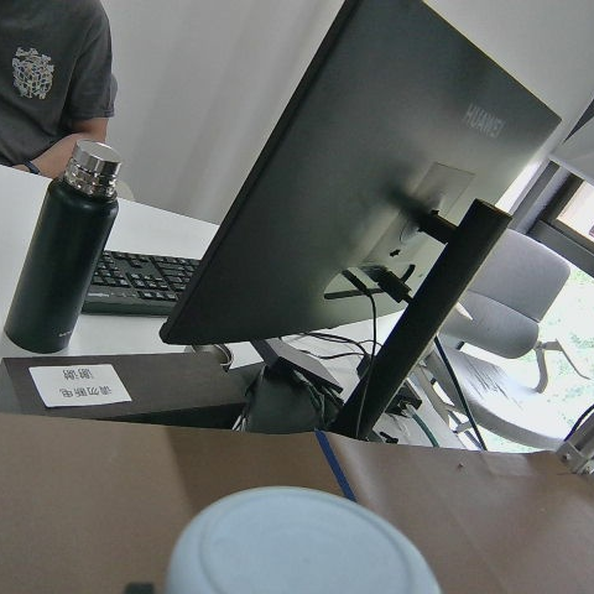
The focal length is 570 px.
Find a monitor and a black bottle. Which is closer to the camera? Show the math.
Monitor: at (401, 126), depth ≈ 46.8 cm
Black bottle: at (77, 215), depth ≈ 54.2 cm
Compare the depths: 46.8 < 54.2
Closer to the camera: monitor
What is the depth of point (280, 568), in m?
0.184
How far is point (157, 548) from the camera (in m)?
0.352
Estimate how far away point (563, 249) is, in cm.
212.8
